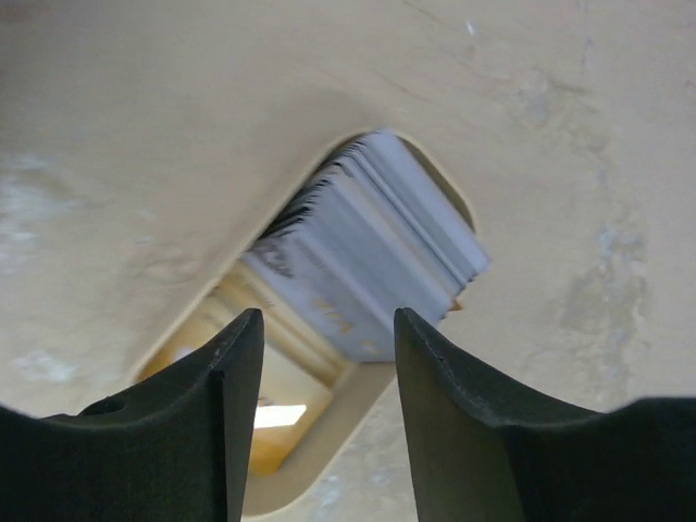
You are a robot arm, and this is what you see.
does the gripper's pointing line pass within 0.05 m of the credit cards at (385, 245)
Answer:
Yes.
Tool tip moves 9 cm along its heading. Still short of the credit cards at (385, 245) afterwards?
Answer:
No.
